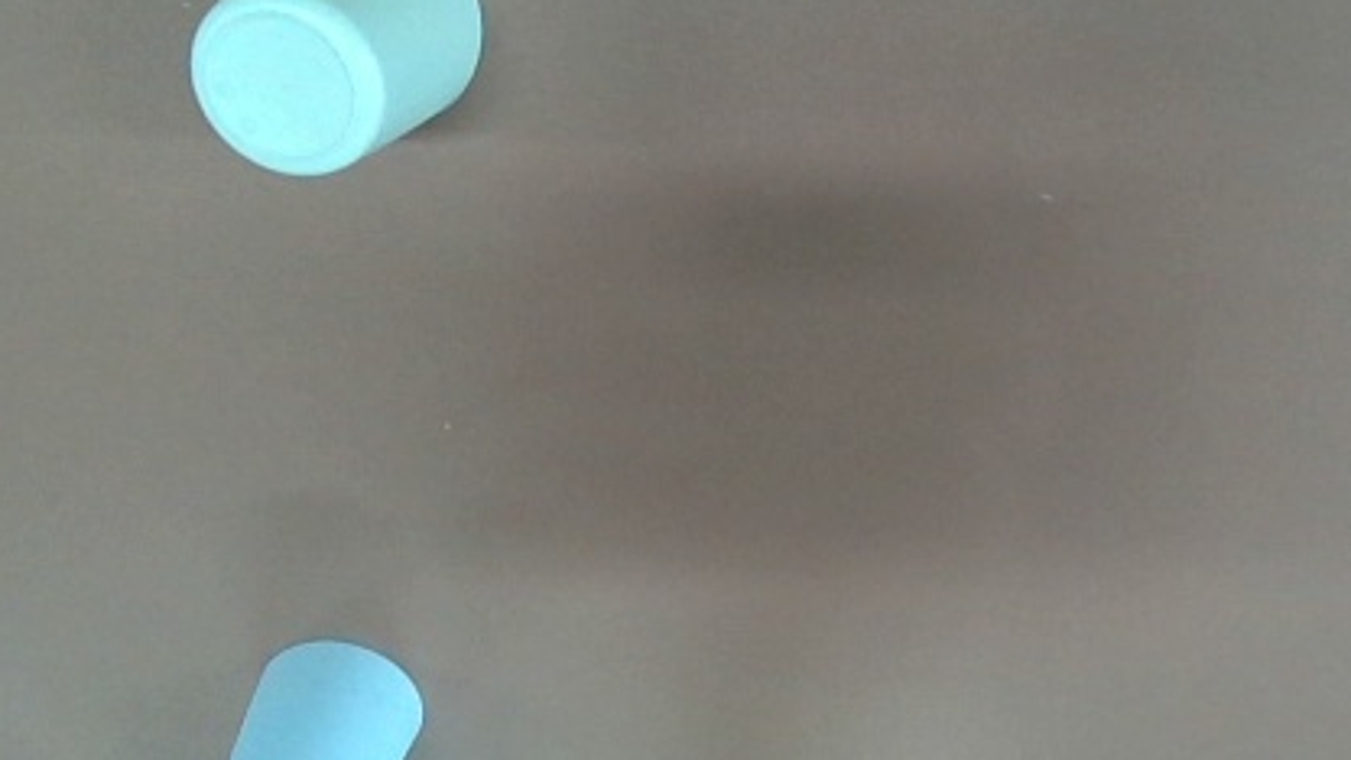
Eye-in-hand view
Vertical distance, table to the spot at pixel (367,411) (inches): 0.0
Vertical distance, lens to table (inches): 17.3
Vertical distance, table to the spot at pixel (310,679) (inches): 0.9
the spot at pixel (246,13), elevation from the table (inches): 3.2
